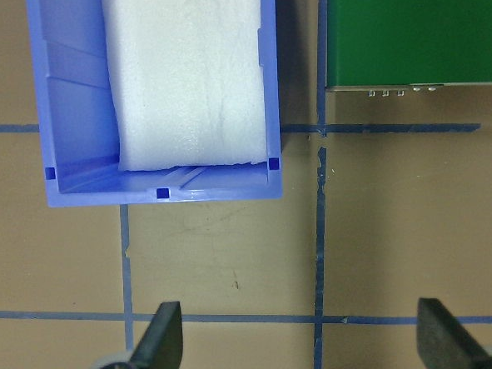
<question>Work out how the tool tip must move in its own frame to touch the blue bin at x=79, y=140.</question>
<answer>left by 188 millimeters / up by 63 millimeters / forward by 206 millimeters</answer>
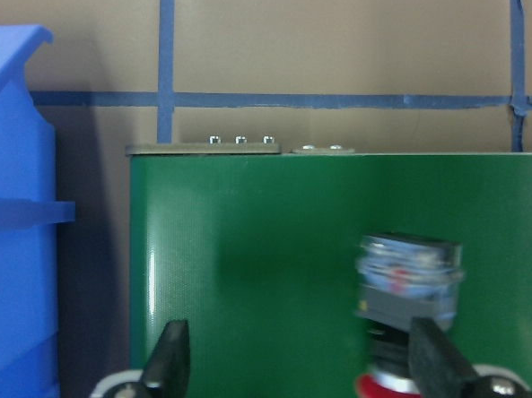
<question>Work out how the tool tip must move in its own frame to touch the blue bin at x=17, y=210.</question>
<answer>left by 137 millimeters / up by 39 millimeters / forward by 51 millimeters</answer>
